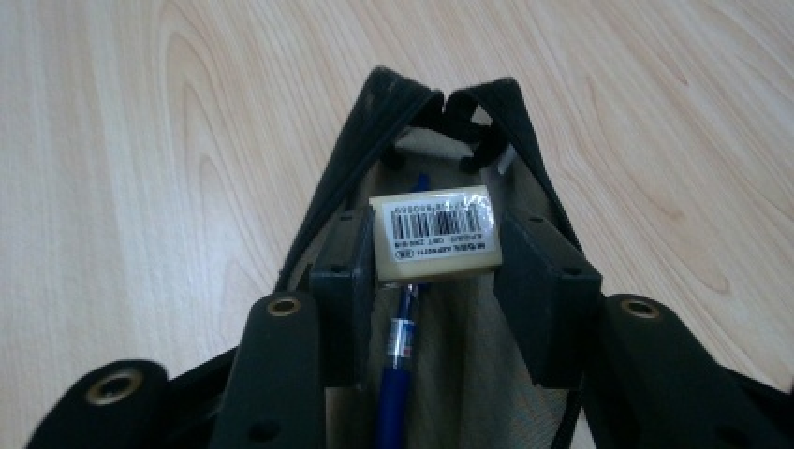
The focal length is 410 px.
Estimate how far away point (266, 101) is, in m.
0.23
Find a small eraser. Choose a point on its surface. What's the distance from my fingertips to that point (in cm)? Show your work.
Where the fingertips would meet: at (428, 247), depth ≈ 11.2 cm
Small eraser: at (437, 238), depth ≈ 10.0 cm
Forward = object depth - fingertip depth = 10.0 - 11.2 = -1.2 cm
Right of the fingertips ≈ 0.1 cm
Down from the fingertips ≈ -0.3 cm
Distance = sqrt(forward^2 + right^2 + down^2) = sqrt((-1.2)^2 + 0.1^2 + (-0.3)^2) = 1.2 cm
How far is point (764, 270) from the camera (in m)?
0.21
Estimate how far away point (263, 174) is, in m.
0.21
